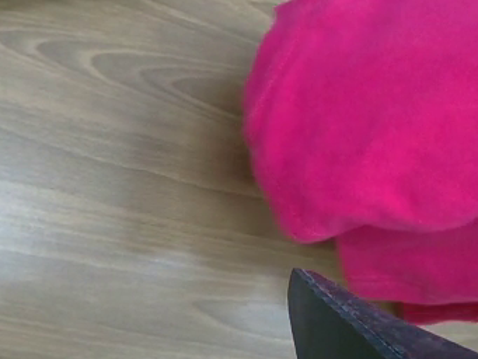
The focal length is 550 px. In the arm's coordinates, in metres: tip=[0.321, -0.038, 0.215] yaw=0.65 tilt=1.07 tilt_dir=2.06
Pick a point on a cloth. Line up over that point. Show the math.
Cloth: at (426, 108)
Where the gripper would land: (60, 297)
Gap right in the picture ≈ 0.124 m
Gap up in the picture ≈ 0.070 m
Picture right, in the arm's axes = (cos(yaw), sin(yaw)) = (cos(0.65), sin(0.65)) = (0.796, 0.605)
Picture up, in the arm's axes = (-sin(yaw), cos(yaw)) = (-0.605, 0.796)
Move = gap right × picture right + gap up × picture up = 0.124 × (0.796, 0.605) + 0.070 × (-0.605, 0.796) = (0.056, 0.131) m
Goal = tip + move = (0.321, -0.038) + (0.056, 0.131) = (0.377, 0.093) m
Distance to move = √(0.056² + 0.131²) = 0.142 m
Already lined up (within 0.02 m)? 0.142 ≥ 0.02, so no
